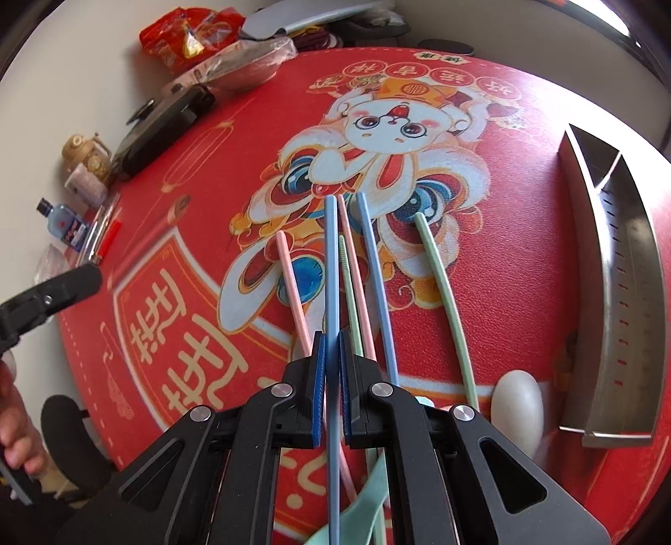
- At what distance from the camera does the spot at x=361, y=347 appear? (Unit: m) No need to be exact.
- I'd say 0.15 meters.
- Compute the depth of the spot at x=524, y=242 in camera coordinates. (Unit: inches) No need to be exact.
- Somewhere near 6 inches.
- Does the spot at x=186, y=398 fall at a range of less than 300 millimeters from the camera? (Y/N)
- Y
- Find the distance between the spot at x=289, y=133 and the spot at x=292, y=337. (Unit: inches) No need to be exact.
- I get 9 inches.
